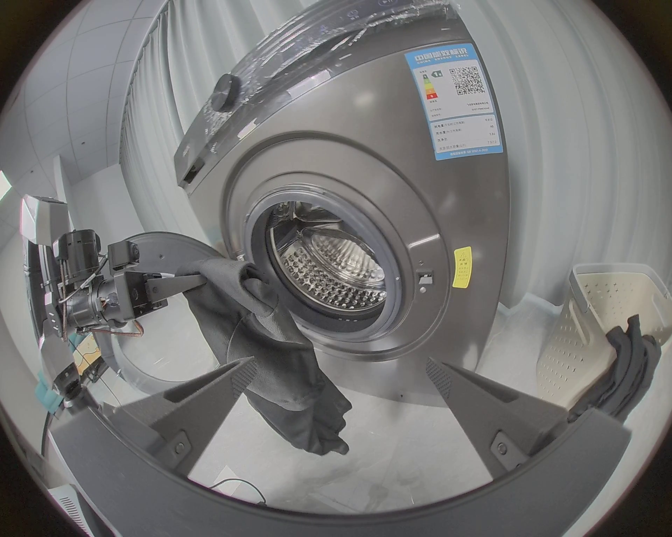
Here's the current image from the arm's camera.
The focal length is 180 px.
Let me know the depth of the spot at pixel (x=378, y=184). 189 mm
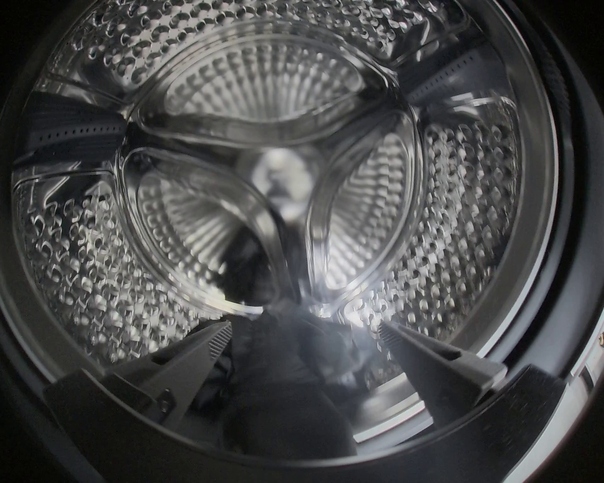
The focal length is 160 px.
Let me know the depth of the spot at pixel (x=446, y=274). 182 mm
